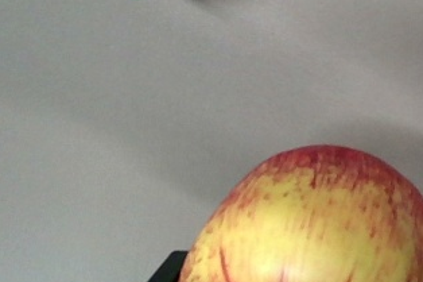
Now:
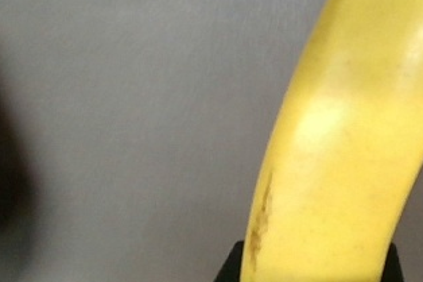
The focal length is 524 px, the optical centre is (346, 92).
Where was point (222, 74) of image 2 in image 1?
out of view
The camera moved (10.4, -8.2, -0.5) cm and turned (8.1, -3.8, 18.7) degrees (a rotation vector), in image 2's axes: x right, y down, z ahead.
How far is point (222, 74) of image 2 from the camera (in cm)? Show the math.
Same point in image 1: out of view, so can't triangulate
Estimated depth ≈ 18.6 cm
